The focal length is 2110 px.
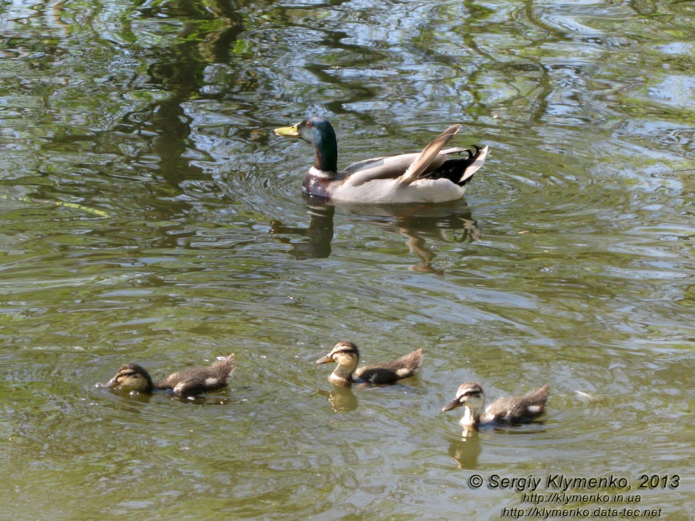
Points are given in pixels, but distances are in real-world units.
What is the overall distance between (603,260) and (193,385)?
18.2 feet

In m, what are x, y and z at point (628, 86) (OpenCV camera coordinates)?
(3.52, -2.18, 26.48)

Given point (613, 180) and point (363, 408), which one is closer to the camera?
point (363, 408)

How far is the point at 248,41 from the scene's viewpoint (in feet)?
96.3

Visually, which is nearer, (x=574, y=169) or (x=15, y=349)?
(x=15, y=349)

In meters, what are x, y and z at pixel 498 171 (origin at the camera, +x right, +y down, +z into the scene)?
(1.58, -0.93, 22.06)

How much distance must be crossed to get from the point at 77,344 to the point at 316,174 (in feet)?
25.9

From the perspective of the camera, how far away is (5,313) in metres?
14.9

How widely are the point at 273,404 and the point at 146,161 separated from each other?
900cm

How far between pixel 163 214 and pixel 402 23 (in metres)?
12.8

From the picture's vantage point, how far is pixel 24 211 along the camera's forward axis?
1898 centimetres

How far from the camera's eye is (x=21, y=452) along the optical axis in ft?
38.2

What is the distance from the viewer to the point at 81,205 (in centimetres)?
1934

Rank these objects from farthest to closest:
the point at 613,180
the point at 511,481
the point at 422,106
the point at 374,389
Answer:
the point at 422,106 → the point at 613,180 → the point at 374,389 → the point at 511,481

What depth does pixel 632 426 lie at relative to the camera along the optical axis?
12.3 meters

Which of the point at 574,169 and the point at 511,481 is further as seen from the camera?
the point at 574,169

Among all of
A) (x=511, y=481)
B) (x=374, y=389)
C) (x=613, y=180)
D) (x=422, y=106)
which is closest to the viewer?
(x=511, y=481)

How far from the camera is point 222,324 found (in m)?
14.7

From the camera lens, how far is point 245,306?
15.2 meters

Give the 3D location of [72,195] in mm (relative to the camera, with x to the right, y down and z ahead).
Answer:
(-2578, -613, 19797)

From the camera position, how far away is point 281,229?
19.3 m

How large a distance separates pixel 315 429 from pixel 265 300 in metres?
3.21

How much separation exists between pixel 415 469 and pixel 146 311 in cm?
398
